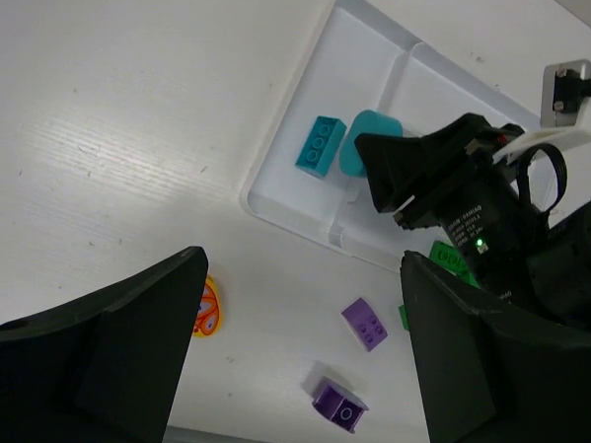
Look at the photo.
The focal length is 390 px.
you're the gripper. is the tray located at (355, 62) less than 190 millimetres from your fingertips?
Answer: No
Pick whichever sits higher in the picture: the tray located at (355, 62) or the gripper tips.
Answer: The tray located at (355, 62)
